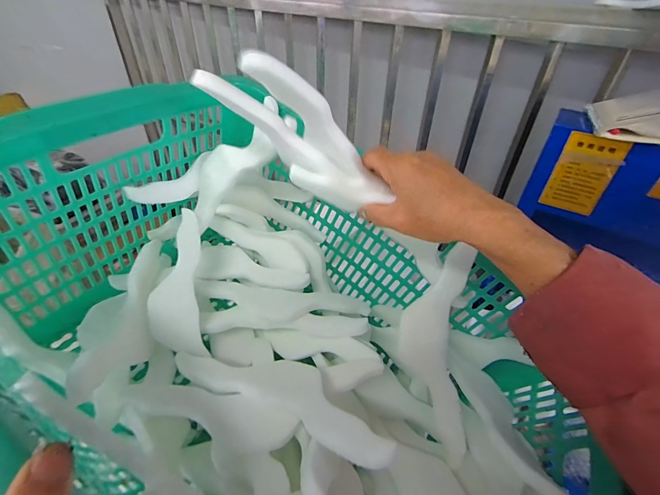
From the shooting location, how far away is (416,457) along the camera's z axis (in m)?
0.345

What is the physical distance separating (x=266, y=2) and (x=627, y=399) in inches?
38.37

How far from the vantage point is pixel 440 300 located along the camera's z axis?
376 mm

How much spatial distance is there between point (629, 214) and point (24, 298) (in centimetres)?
84.3

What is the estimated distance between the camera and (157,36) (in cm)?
113.1

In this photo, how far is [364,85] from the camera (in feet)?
2.764

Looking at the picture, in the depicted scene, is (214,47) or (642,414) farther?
(214,47)

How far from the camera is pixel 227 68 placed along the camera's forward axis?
1.046m

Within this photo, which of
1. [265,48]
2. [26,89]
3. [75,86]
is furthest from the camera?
[26,89]

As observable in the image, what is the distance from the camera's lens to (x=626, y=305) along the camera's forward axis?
0.233 metres

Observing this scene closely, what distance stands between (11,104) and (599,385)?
2714 mm

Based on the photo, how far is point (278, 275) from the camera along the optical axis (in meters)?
0.469

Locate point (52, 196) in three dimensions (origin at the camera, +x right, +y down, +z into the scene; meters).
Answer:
(-0.273, -0.050, 0.323)

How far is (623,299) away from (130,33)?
5.132ft

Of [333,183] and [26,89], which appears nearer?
[333,183]

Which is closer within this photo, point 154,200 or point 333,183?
point 333,183

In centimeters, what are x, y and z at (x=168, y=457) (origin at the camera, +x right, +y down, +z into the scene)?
(-15.1, 19.7, 30.8)

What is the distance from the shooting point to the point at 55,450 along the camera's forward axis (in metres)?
0.155

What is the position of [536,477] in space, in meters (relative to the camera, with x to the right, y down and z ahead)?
(0.174, 0.194, 0.277)

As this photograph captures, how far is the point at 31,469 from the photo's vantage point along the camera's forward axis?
148mm

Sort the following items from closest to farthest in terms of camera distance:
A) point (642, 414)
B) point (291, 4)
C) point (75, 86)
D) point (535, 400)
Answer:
point (642, 414)
point (535, 400)
point (291, 4)
point (75, 86)

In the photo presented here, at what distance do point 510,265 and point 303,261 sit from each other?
0.915 ft

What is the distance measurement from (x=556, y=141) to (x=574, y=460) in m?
0.460
